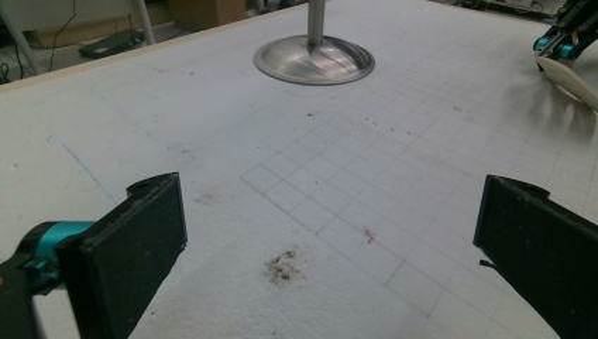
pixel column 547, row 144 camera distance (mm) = 263
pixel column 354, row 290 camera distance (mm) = 160
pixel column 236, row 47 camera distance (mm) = 410
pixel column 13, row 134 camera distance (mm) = 252
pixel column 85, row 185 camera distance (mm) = 210
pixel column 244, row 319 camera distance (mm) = 147
